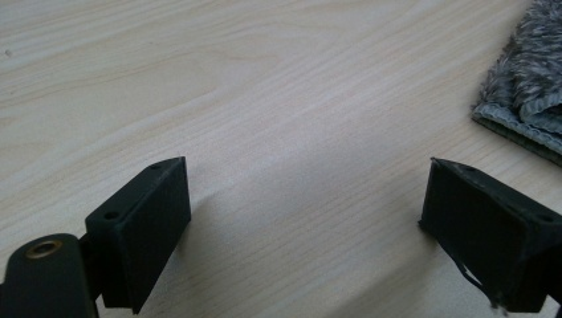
camera-to-grey cloth at (530,93) distance: 4.1 inches
direct distance the point at (158,273)–the grey cloth at (530,93): 5.4 inches
the point at (186,127) distance from lens: 4.9 inches
viewer distance to the point at (123,57): 5.7 inches
far object the point at (13,139) vs the point at (158,273): the point at (13,139)
